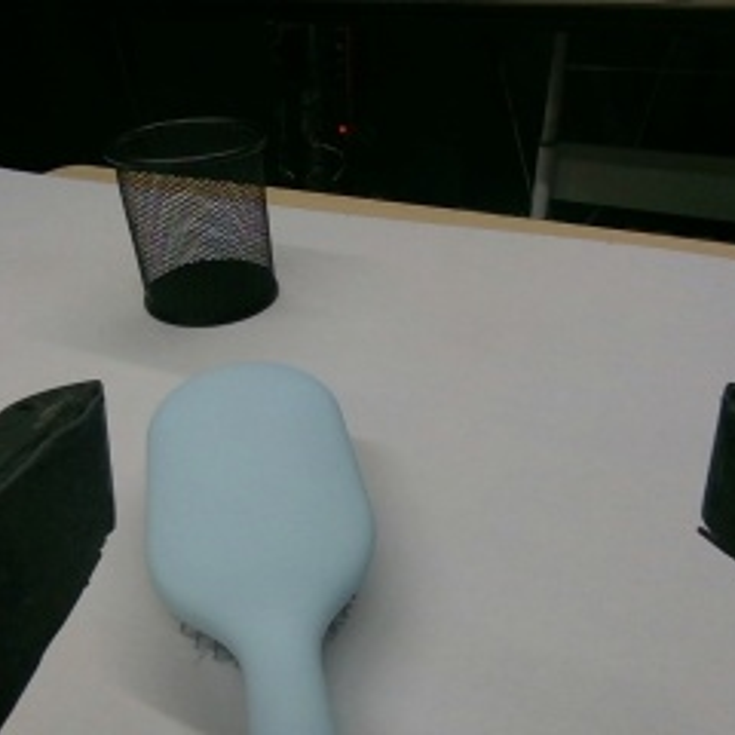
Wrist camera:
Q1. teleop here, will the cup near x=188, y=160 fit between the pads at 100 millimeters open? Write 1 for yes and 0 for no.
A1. 1

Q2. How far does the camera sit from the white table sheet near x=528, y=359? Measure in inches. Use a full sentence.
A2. The distance from the camera to the white table sheet near x=528, y=359 is 13.5 inches.

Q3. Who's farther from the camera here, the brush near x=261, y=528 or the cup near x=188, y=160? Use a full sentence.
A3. As for the brush near x=261, y=528 and the cup near x=188, y=160, the farther away is the cup.

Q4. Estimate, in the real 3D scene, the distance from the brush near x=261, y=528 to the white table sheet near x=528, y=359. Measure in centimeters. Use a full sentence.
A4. The actual distance between the brush near x=261, y=528 and the white table sheet near x=528, y=359 is close to 19.6 centimeters.

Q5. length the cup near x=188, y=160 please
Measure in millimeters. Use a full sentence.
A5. The physical length of the cup near x=188, y=160 comes to roughly 125 millimeters.

